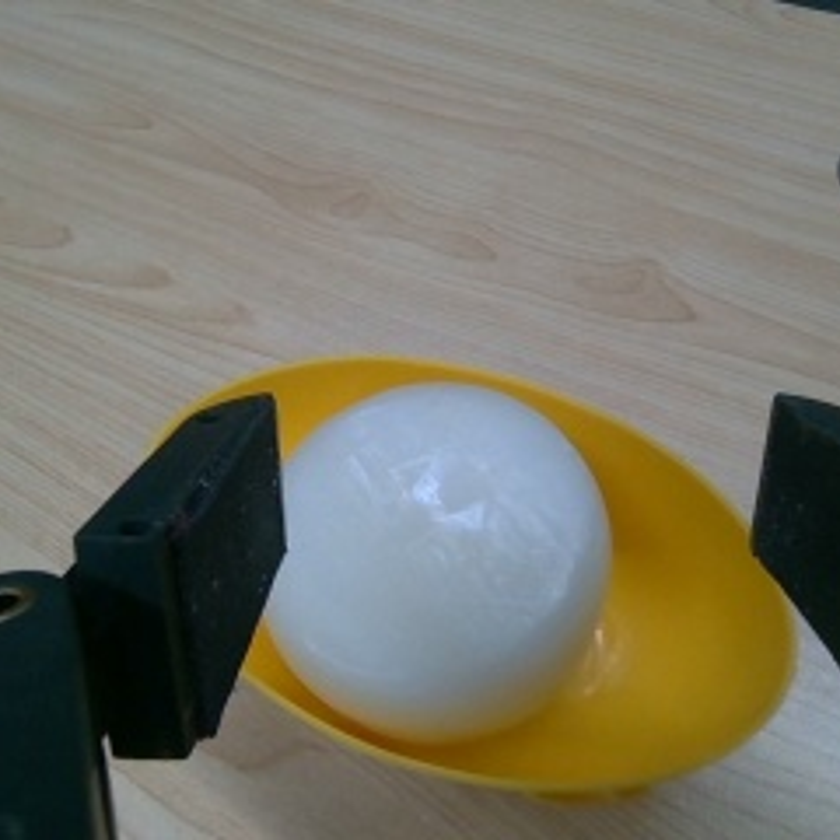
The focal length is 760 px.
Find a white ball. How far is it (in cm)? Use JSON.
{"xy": [435, 603], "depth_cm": 12.5}
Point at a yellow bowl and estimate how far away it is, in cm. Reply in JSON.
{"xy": [677, 687], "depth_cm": 14.1}
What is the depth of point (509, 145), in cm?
28.4
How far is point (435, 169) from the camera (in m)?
0.280
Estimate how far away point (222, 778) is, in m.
0.174
